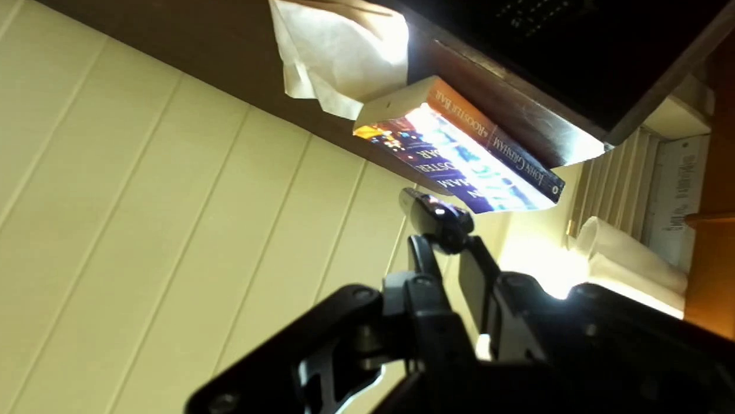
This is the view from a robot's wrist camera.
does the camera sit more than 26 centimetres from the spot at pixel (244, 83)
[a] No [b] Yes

b

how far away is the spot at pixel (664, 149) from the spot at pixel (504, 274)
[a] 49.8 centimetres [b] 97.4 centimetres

b

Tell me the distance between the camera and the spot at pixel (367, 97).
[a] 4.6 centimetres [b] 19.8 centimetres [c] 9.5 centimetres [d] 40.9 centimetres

d

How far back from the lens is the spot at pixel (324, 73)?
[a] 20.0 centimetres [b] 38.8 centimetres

b

